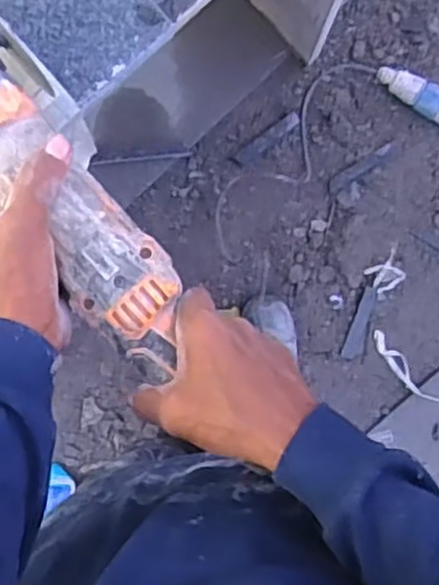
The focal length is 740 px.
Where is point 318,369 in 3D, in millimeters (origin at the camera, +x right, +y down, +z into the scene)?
(182, 142, 1359)

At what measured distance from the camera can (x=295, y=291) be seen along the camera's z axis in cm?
135.0

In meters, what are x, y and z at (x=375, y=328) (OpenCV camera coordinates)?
(0.280, 0.065, 1.335)

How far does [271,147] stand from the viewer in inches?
51.82

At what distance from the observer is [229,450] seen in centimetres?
42.1

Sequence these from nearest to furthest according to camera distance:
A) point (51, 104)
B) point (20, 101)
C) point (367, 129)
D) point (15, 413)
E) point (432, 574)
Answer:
point (432, 574) < point (15, 413) < point (20, 101) < point (51, 104) < point (367, 129)

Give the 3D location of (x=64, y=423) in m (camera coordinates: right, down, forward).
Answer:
(-0.292, 0.249, 1.379)

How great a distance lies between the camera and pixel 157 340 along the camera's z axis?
18.27 inches

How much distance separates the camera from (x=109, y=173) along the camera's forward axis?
1.311m

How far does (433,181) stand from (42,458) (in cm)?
105.1

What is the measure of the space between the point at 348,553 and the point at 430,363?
0.977m

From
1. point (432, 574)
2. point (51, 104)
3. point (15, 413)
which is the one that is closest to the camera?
point (432, 574)

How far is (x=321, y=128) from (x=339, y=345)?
0.390 meters

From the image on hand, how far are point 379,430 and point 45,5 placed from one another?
101.2 cm

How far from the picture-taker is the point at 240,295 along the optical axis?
4.459 feet

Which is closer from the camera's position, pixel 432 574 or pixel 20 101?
pixel 432 574

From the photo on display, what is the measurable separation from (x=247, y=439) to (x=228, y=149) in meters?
0.964

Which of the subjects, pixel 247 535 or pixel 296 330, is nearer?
pixel 247 535

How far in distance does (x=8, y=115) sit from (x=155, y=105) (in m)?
0.880

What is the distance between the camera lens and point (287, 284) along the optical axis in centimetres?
135.0

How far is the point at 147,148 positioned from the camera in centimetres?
131.0

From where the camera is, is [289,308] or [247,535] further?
[289,308]

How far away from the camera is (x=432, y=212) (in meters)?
1.317
